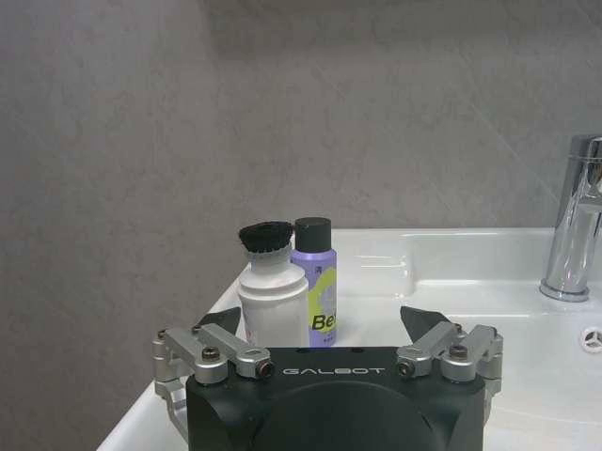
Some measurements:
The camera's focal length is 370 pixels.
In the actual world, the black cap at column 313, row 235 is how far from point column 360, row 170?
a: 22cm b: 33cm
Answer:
a
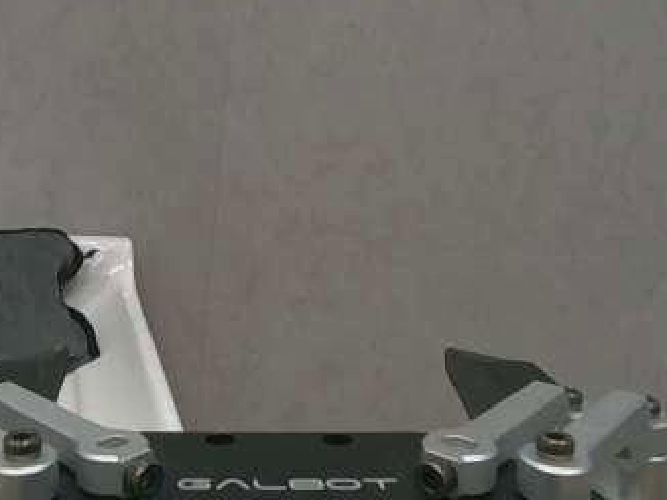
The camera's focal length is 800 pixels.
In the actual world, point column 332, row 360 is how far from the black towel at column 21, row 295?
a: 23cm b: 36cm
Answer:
b
